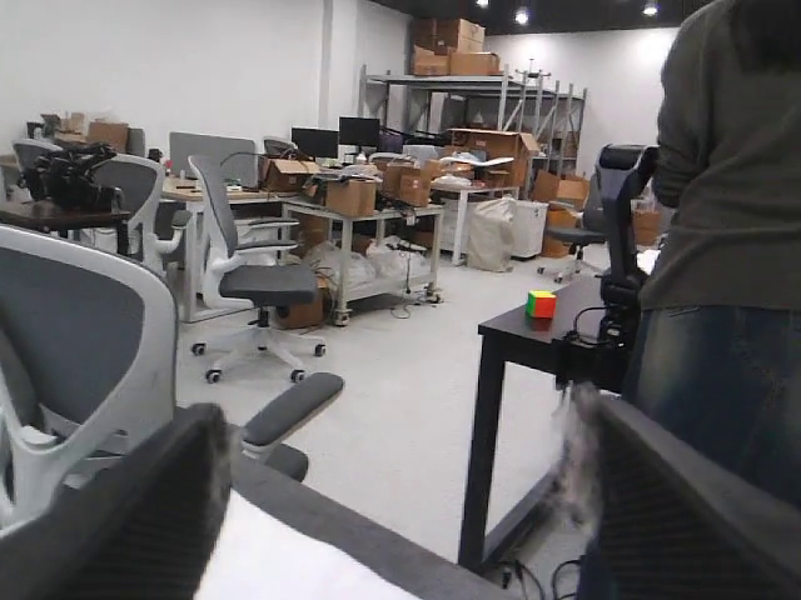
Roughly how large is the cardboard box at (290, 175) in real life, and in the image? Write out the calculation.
True span: about 25.3 cm
Opposite edges: (267, 175), (311, 175)
Apparent span = 311 - 267 = 44 px
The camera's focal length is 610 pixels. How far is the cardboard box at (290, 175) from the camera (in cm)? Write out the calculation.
Depth = focal length * true span / apparent span = 610 * 25.3 / 44 = 350.8 cm
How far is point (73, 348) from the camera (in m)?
1.02
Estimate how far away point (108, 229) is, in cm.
216.0
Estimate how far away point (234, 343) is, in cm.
303.8
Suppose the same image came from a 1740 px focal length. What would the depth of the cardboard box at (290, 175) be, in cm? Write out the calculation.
Depth = focal length * true span / apparent span = 1740 * 25.3 / 44 = 1000.5 cm
